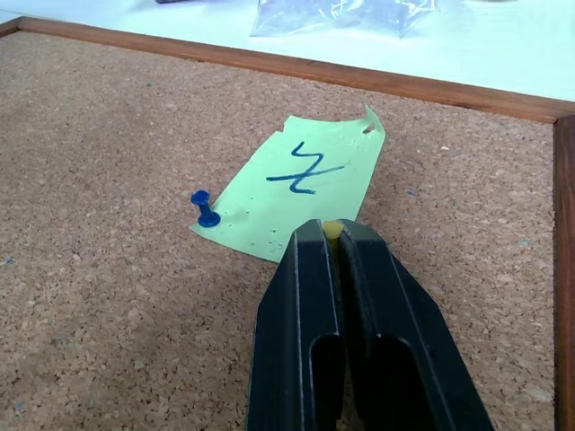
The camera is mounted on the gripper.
how far away is the green note located at (296, 186) from the camera in this shot
In m, please.

0.130 m

I'd like the distance from the camera to the spot at (186, 187). In m, please.

0.133 m

Between the spot at (186, 187) and the yellow pin located at (331, 230), what's the distance (m)?

0.065 m

Straight-line distance, the green note located at (296, 186) to the blue pin located at (205, 210) (m)?

0.034 m

Depth of the blue pin located at (205, 210) from the viewer (m)?

0.118 m

For this image, determine the depth of the spot at (381, 240). In m, please.

0.085 m

